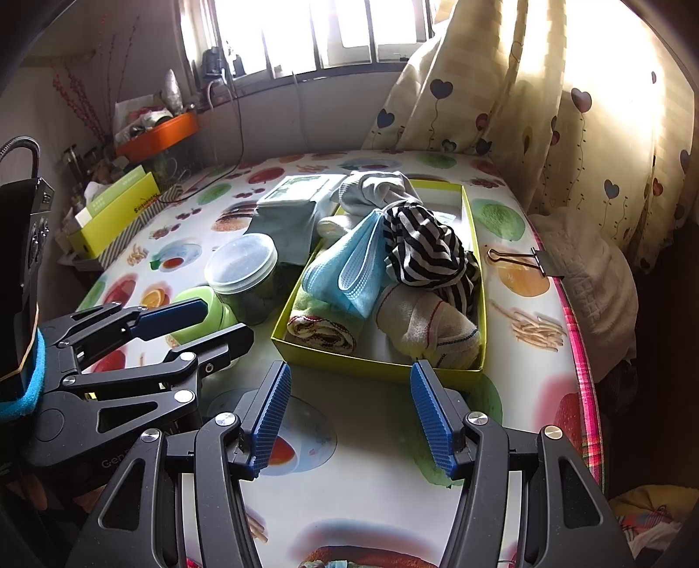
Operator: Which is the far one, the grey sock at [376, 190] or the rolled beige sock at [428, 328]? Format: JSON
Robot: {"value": "grey sock"}
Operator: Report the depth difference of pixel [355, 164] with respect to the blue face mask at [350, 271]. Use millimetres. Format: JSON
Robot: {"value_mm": 319}
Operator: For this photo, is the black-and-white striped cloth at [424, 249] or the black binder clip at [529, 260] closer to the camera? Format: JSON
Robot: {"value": "black-and-white striped cloth"}
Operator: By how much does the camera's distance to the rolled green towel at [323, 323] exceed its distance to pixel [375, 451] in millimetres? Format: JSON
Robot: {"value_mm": 31}
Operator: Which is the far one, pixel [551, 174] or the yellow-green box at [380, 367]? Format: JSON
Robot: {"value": "pixel [551, 174]"}
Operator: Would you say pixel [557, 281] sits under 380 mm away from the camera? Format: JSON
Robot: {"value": true}
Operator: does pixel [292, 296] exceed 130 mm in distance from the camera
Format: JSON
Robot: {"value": true}
